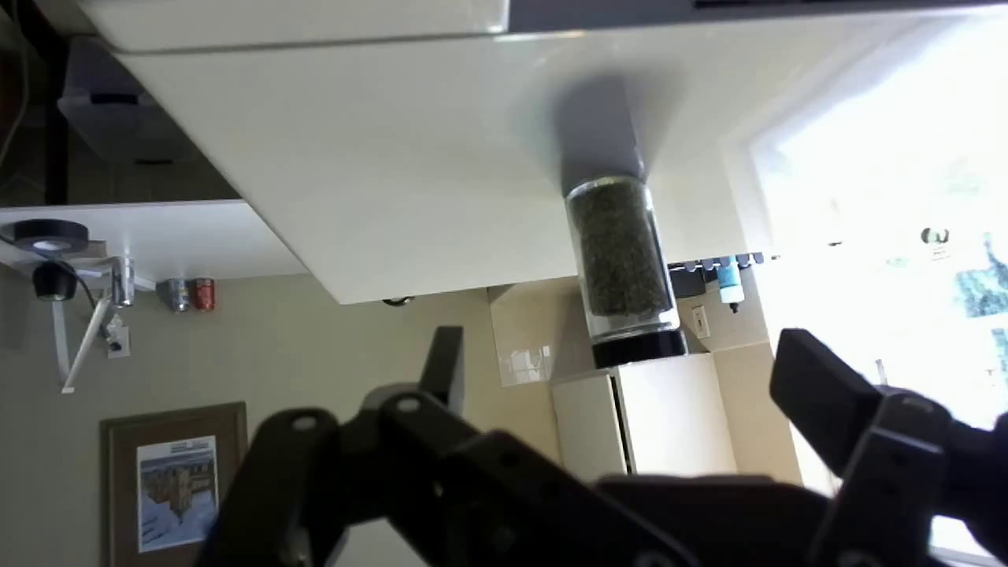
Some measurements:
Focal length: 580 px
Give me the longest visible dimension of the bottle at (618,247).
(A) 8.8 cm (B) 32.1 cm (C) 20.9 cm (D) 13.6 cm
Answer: A
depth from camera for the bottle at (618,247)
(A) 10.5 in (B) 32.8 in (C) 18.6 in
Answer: A
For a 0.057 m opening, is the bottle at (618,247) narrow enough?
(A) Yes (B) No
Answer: A
